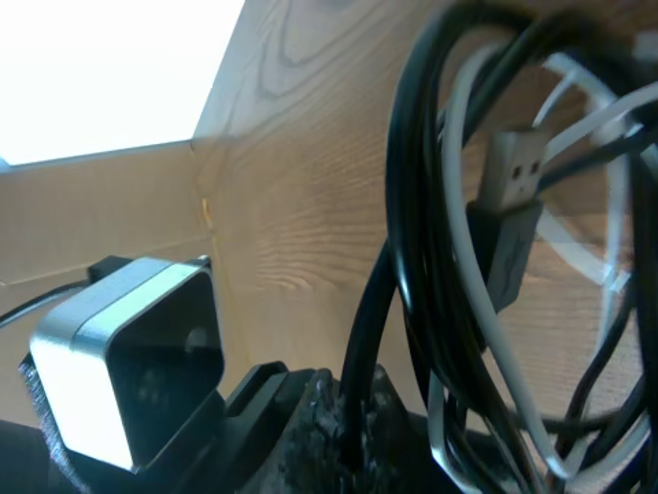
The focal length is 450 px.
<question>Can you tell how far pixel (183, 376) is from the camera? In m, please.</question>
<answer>I'd say 0.13 m.</answer>
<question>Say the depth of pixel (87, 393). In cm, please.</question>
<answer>11 cm from the camera.</answer>
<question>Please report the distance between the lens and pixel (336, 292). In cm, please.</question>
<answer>It's roughly 49 cm from the lens.</answer>
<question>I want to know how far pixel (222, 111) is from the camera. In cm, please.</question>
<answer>The depth is 71 cm.</answer>
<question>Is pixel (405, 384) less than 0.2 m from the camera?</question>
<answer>no</answer>
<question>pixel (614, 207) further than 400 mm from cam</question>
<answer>no</answer>
